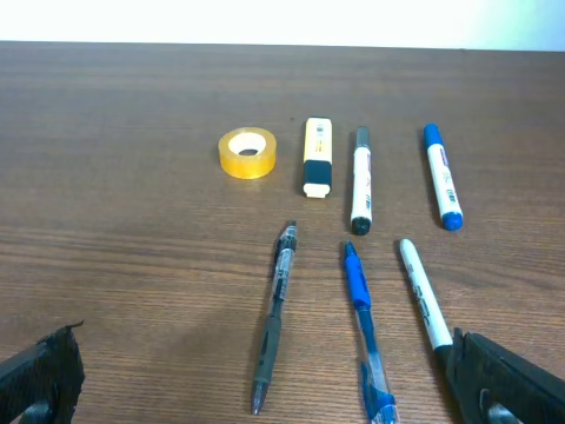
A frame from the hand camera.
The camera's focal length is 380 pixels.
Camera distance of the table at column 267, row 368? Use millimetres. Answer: Its depth is about 219 millimetres.
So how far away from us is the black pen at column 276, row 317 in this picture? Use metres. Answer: It's 0.243 metres away.
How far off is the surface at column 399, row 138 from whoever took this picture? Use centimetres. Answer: About 39.8 centimetres from the camera.
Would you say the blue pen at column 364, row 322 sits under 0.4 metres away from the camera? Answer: Yes.
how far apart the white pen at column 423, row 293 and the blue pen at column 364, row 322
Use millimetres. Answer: Just about 45 millimetres.
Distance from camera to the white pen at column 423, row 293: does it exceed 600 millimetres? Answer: No.
